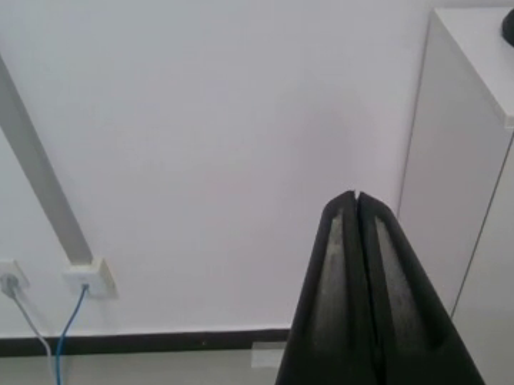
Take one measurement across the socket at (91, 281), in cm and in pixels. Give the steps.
Physical size ~ 6.7 cm
Edges: (70, 288), (111, 276)
Size in the image = sqrt((111 - 70)**2 + (288 - 276)**2) = 43 px
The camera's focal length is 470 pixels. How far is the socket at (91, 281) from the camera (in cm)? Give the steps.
Distance from the camera = focal length * physical size / size in the image = 470 * 6.7 / 43 = 73.2 cm
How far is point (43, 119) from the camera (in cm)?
54.8
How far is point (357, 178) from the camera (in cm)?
63.6
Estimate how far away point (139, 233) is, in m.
0.675
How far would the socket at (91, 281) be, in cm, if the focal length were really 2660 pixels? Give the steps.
Distance from the camera = focal length * physical size / size in the image = 2660 * 6.7 / 43 = 414.5 cm
